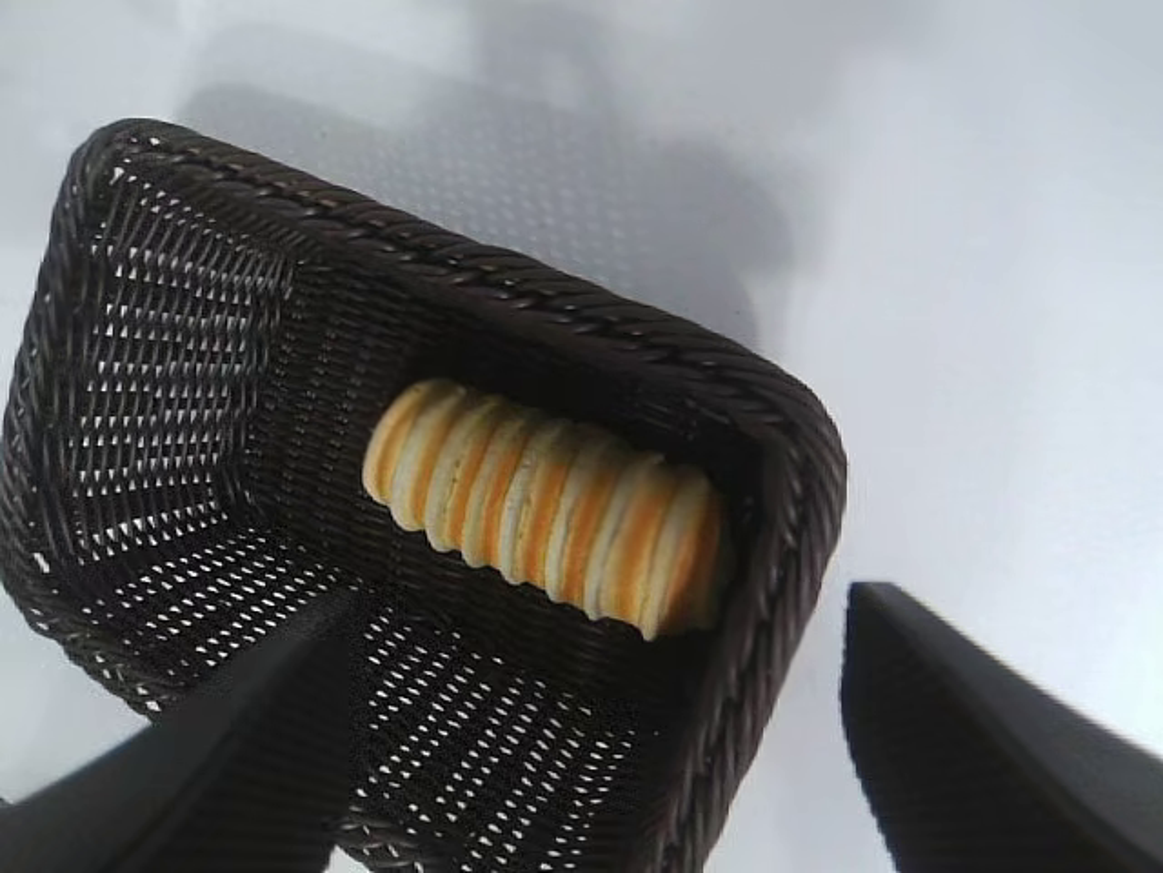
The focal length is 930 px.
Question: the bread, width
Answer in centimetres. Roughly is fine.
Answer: 6

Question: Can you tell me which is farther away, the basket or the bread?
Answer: basket

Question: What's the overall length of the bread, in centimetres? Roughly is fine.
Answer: 13

